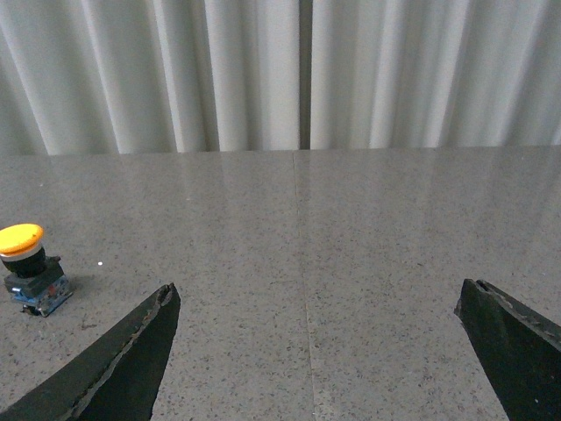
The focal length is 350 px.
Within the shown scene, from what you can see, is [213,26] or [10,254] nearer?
[10,254]

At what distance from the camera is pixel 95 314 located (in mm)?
308

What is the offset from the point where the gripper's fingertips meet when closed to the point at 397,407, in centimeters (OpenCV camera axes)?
(7.1, 10.7, 13.2)

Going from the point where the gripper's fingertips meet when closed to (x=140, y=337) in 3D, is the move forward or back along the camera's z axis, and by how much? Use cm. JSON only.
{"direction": "back", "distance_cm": 2.4}

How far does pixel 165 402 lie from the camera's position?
0.238 m

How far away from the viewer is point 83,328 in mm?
294

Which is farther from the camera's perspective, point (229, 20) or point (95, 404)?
point (229, 20)

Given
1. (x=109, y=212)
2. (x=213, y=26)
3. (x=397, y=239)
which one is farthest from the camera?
(x=213, y=26)

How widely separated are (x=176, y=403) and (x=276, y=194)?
32.0cm

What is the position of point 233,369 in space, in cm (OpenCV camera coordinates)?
(-3.5, 11.6, 25.9)

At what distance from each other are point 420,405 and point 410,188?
347mm

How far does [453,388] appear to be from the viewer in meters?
0.243

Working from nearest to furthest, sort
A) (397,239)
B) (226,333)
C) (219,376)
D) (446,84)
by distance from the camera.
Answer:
(219,376), (226,333), (397,239), (446,84)

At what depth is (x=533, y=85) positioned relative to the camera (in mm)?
649

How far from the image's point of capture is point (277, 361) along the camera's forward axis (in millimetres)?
265

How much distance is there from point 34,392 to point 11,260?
268 mm

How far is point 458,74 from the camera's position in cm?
62.4

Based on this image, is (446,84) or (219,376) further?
(446,84)

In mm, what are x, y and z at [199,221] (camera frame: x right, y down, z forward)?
(-103, 9, 444)

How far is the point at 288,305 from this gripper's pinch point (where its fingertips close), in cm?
22.3

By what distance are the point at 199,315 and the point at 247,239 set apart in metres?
0.121

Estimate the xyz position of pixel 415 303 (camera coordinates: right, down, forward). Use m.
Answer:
(0.121, 0.081, 0.315)

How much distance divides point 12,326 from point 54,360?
0.065 meters

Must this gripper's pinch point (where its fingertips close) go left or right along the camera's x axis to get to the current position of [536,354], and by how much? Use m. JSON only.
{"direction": "right", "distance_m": 0.047}

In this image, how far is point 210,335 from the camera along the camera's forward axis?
0.287m

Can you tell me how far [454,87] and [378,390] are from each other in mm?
586

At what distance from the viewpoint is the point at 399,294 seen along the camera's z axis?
0.326 m
